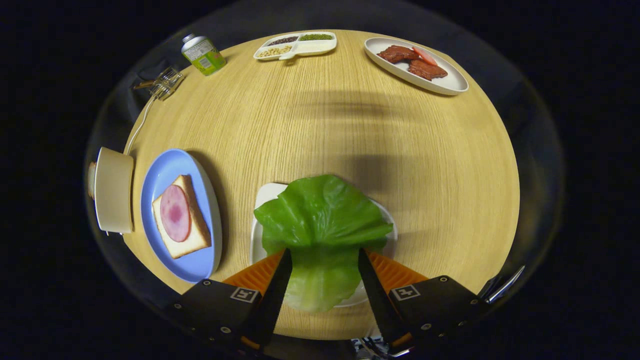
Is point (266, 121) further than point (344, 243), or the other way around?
point (266, 121)

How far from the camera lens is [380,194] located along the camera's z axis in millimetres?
162

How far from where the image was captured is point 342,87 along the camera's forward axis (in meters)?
0.18

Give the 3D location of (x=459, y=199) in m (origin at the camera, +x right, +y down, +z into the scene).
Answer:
(0.167, 0.019, 0.152)

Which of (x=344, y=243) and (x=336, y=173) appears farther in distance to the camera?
(x=336, y=173)

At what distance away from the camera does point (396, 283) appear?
0.08 meters

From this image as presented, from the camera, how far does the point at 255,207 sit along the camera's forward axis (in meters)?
0.16

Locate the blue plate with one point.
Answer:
(165, 170)

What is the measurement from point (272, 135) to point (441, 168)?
0.674 ft

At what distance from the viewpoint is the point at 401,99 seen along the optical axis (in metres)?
0.17

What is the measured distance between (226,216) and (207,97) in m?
0.25

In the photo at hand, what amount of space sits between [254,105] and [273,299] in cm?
24.6

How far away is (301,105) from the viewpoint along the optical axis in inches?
7.05

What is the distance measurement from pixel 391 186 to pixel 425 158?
5.9 centimetres

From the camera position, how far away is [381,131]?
0.17 meters

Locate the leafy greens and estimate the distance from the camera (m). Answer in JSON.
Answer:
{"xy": [322, 220], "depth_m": 0.141}

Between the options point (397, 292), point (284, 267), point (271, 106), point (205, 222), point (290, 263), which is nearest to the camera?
point (397, 292)

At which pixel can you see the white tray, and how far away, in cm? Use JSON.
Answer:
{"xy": [261, 200], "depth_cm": 16.2}

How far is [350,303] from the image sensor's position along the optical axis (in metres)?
0.14

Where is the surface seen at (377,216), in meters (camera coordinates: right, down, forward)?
(0.048, 0.031, 0.142)
